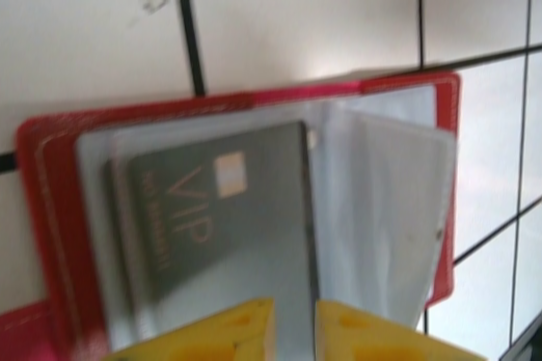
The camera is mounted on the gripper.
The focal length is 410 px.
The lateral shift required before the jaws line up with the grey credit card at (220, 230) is 0.8 inches to the left.
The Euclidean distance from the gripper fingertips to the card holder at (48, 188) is 2.4 inches.
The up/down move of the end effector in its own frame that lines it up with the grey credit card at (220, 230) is 0.3 inches up.
